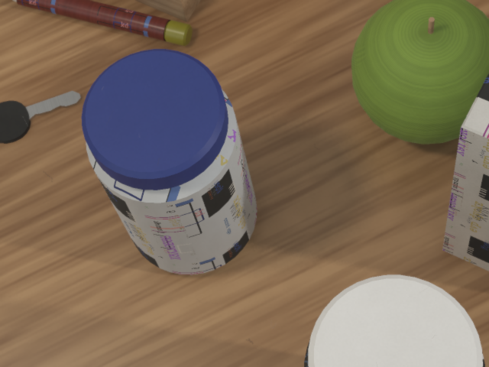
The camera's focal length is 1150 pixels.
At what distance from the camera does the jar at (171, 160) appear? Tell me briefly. The jar at (171, 160) sits about 44.4 cm away.
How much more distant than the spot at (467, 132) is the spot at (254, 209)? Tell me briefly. Roughly 12.0 cm farther from the camera.
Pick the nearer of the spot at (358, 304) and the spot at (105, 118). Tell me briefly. The spot at (358, 304) is closest.
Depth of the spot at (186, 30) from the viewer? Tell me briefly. About 58.6 cm.
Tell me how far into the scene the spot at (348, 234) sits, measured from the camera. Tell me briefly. The spot at (348, 234) sits about 54.5 cm away.
